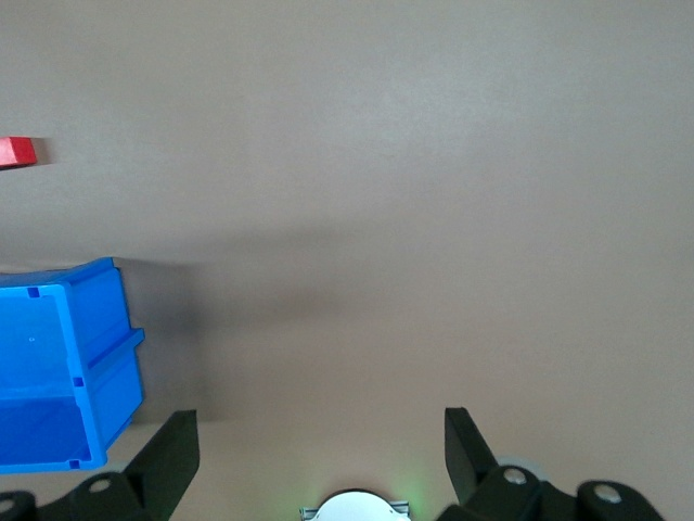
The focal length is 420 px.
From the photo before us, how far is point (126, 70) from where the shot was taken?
1.841 ft

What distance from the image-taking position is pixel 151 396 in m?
0.675

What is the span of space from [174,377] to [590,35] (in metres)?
0.774

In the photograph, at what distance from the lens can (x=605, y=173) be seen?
0.584 metres

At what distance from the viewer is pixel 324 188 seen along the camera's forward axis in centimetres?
59.5

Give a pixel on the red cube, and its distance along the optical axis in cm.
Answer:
(16, 152), 55.6 cm

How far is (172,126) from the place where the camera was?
577 mm

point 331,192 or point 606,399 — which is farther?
point 606,399

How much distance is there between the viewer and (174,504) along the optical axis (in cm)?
12.8

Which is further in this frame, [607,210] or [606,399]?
[606,399]

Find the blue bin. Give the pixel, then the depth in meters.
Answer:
[102, 326], 0.566 meters

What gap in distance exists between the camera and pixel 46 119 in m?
0.577

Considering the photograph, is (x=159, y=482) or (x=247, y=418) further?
(x=247, y=418)

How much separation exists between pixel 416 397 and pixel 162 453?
59.4cm

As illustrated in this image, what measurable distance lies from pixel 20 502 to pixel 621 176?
27.30 inches

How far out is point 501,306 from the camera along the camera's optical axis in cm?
63.2

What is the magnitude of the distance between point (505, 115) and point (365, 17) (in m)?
0.227

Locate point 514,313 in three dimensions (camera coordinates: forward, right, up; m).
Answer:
(0.634, 0.250, -0.077)

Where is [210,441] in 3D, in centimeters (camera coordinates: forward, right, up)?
(69.2, -23.0, -29.6)
